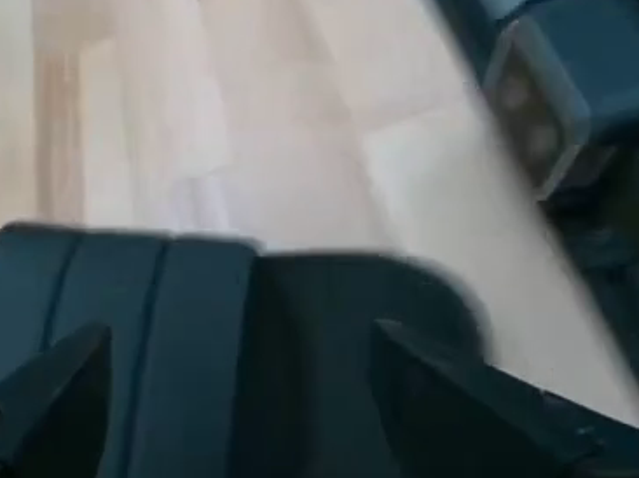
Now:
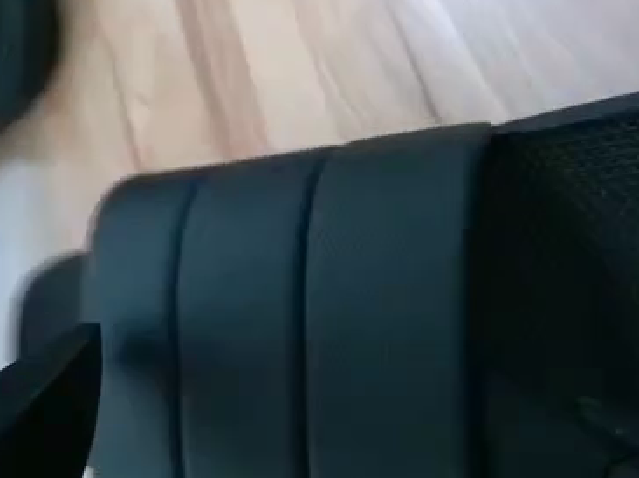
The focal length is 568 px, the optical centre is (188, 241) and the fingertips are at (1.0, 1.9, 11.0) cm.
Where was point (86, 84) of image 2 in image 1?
out of view
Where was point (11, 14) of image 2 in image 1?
out of view
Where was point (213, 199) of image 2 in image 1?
[89, 255]
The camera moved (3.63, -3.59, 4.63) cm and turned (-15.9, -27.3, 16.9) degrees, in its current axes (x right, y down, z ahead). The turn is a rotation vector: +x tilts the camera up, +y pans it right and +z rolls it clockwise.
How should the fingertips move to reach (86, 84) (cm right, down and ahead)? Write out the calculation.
In image 1: out of view, so can't triangulate
Estimated depth: about 27.6 cm
Right of the camera = (x - centre x) * depth / focal length = (86 - 188) * 27.6 / 568 = -5.0 cm
Down from the camera = (y - centre y) * depth / focal length = (84 - 241) * 27.6 / 568 = -7.6 cm
Offset = (right, down, depth) - fingertips = (-5.0, -7.6, 27.6) - (1.0, 1.9, 11.0) = (-6.0, -9.5, 16.6) cm
Between the fingers? no
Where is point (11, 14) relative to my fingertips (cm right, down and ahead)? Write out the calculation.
In image 1: out of view, so can't triangulate
Estimated depth: about 28.7 cm
Right of the camera = (x - centre x) * depth / focal length = (11 - 188) * 28.7 / 568 = -8.9 cm
Down from the camera = (y - centre y) * depth / focal length = (14 - 241) * 28.7 / 568 = -11.5 cm
Offset = (right, down, depth) - fingertips = (-8.9, -11.5, 28.7) - (1.0, 1.9, 11.0) = (-9.9, -13.4, 17.7) cm
Between the fingers? no
